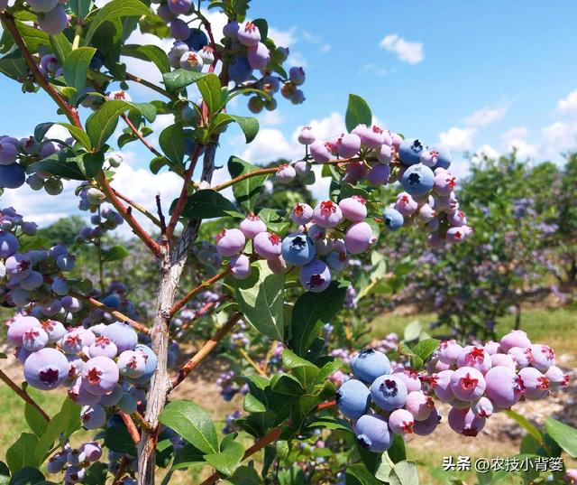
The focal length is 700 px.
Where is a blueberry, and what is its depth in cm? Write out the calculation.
Pixel: (46, 368)
Edges: (24, 377), (68, 361)
Size in the image = √((68 − 24)² + (377 − 361)²) = 47 px
Real size ≈ 1.6 cm
Depth = focal length × real size / size in the image = 700 × 1.6 / 47 = 23.8 cm
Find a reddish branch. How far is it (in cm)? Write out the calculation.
Pixel: (183, 192)
Edges: (169, 238), (199, 144)
Size in the image = √((199 − 169)² + (238 − 144)²) = 99 px
Real size ≈ 4.3 cm
Depth = focal length × real size / size in the image = 700 × 4.3 / 99 = 30.4 cm
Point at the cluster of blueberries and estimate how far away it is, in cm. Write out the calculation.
Pixel: (448, 385)
Edges: (342, 410), (554, 365)
Size in the image = √((554 − 342)² + (410 − 365)²) = 217 px
Real size ≈ 7.7 cm
Depth = focal length × real size / size in the image = 700 × 7.7 / 217 = 24.8 cm
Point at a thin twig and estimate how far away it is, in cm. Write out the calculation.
Pixel: (111, 312)
Edges: (68, 292), (149, 331)
Size in the image = √((149 − 68)² + (331 − 292)²) = 90 px
Real size ≈ 3.7 cm
Depth = focal length × real size / size in the image = 700 × 3.7 / 90 = 28.8 cm
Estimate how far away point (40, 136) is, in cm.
29.6
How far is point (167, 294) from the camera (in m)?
0.290
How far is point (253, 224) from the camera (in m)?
0.285
